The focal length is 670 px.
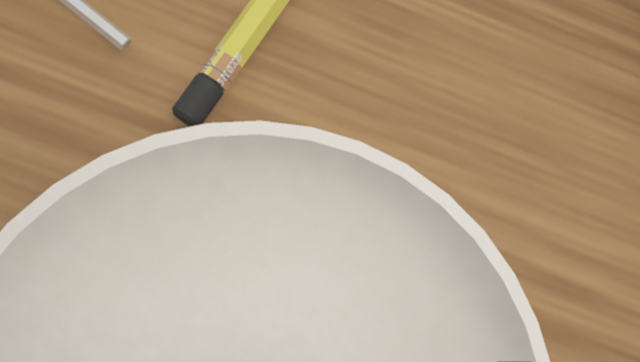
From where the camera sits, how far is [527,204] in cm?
19.5

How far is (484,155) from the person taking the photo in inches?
7.73

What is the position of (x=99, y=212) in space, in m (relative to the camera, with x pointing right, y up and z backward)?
(-0.050, -0.007, -0.155)

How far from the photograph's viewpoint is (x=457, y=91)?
0.653 feet

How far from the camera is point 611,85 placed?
20.5 cm

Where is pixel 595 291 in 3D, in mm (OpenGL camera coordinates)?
(80, -32, -193)

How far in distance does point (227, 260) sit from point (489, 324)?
68 mm

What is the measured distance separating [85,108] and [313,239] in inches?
2.85

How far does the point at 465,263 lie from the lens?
0.516 feet

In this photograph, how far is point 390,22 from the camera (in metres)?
0.200

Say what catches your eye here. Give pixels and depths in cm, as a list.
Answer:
- pencil [253,23]: 18.6 cm

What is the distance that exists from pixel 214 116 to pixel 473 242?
0.082 meters

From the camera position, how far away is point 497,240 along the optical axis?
193 mm

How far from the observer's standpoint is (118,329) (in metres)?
0.171
